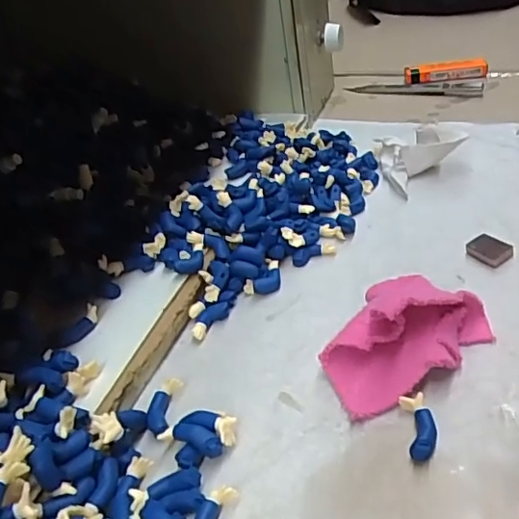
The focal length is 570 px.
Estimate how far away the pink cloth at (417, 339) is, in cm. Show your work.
Edges: (329, 381), (473, 293)
True size ≈ 8.2 cm
Size in pixels = √((473 − 329)² + (381 − 293)²) = 169 px
Depth = focal length × true size / size in pixels = 570 × 8.2 / 169 = 27.7 cm
